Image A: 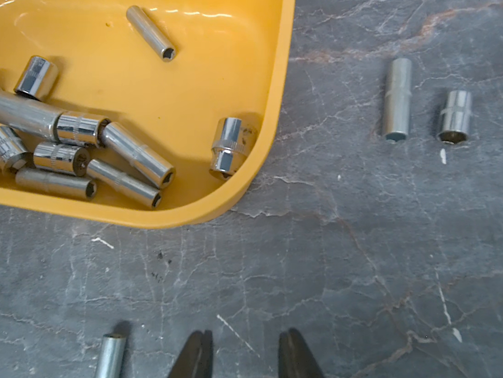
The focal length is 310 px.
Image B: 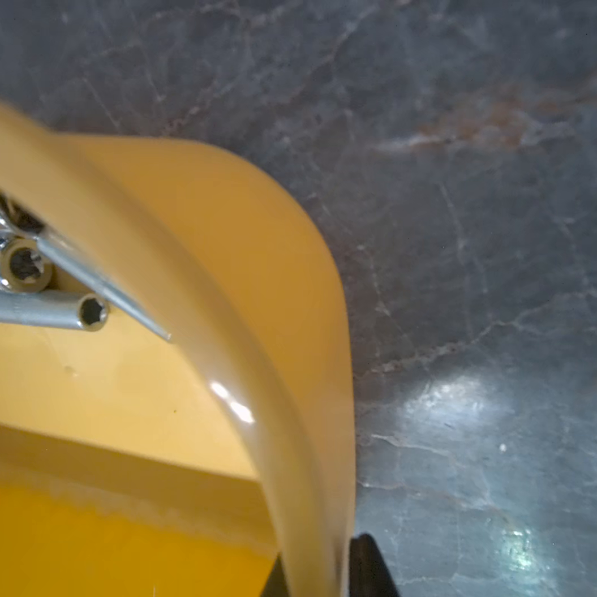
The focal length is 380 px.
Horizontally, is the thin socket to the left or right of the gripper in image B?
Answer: Left
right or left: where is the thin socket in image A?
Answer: Left
